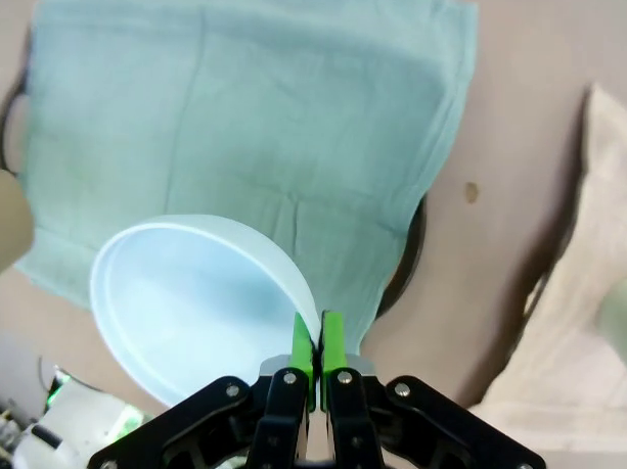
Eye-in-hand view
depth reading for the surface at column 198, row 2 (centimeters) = 23.4
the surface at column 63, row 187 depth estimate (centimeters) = 30.9
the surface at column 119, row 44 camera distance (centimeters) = 26.0
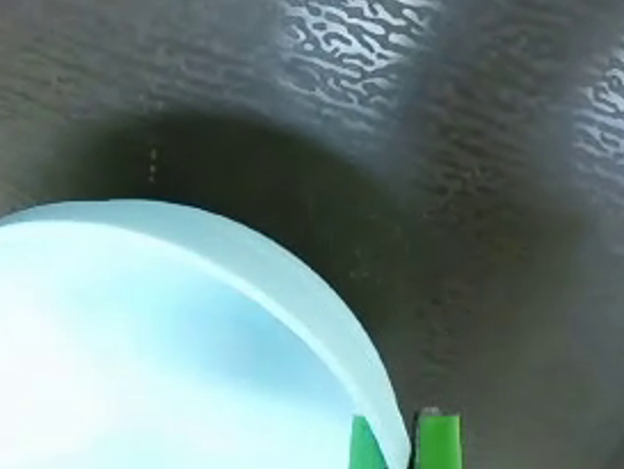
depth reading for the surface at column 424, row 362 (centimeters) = 19.4
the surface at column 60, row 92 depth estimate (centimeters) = 18.3
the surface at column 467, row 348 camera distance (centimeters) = 19.1
